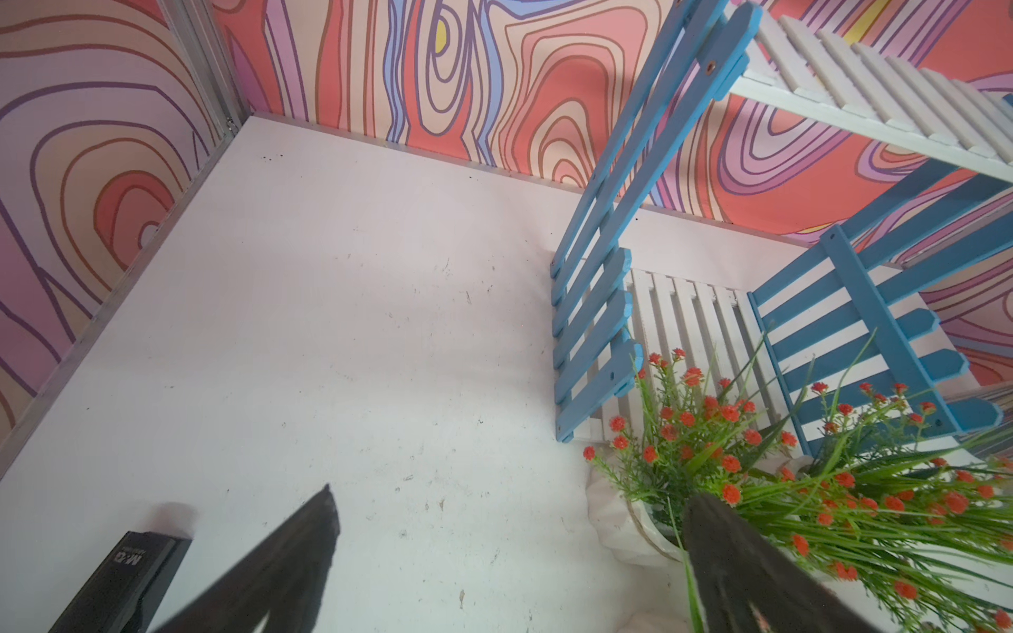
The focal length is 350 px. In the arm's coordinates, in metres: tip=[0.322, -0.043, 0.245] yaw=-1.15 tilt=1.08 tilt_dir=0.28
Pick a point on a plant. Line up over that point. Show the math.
Plant: at (867, 517)
Where the gripper would land: (431, 549)
Offset right in the image ~ 0.251 m
Offset up in the image ~ 0.012 m
Image right, in the arm's axes = (cos(yaw), sin(yaw)) = (cos(-1.15), sin(-1.15)) = (0.408, -0.913)
Image up, in the arm's axes = (-sin(yaw), cos(yaw)) = (0.913, 0.408)
Move = offset right * image right + offset up * image up = 0.251 * (0.408, -0.913) + 0.012 * (0.913, 0.408) = (0.113, -0.224) m
Goal = tip + move = (0.322, -0.043) + (0.113, -0.224) = (0.435, -0.267) m
Length of the move = sqrt(0.113**2 + (-0.224)**2) = 0.251 m
Lined up before moving (within 0.02 m)? 0.251 >= 0.02, so no
